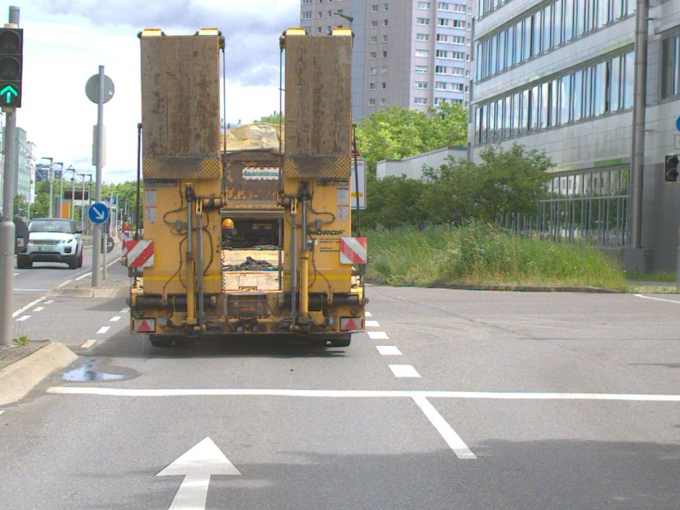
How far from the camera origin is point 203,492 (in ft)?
35.7

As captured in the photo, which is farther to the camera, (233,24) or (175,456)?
(233,24)

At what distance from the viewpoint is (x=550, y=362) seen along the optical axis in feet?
68.5

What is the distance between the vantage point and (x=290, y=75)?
2017cm

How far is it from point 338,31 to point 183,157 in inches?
81.7

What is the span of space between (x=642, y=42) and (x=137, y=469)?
57926 millimetres

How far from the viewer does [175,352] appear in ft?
72.8

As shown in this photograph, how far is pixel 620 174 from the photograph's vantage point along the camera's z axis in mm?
72417

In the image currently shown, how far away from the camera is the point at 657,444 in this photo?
44.3ft

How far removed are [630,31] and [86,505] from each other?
62.7 meters

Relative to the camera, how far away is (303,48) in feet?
66.5

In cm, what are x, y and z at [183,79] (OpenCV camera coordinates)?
(-162, -180, 2021)

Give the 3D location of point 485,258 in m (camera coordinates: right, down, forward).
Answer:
(3.33, 0.08, 44.75)

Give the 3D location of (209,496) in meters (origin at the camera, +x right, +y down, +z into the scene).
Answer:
(-0.71, 1.31, 10.64)

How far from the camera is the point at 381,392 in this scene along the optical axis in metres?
17.2

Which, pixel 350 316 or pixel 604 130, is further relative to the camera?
pixel 604 130

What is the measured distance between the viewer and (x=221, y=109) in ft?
66.2

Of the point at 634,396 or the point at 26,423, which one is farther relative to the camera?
the point at 634,396

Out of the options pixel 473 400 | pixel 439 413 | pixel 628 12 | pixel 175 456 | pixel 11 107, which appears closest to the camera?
pixel 175 456

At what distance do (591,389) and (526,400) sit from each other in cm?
139

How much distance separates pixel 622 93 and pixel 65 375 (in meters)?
55.8

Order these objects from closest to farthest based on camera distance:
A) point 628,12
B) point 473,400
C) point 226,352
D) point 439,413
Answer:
point 439,413 < point 473,400 < point 226,352 < point 628,12

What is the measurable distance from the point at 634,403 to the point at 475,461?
4445 mm
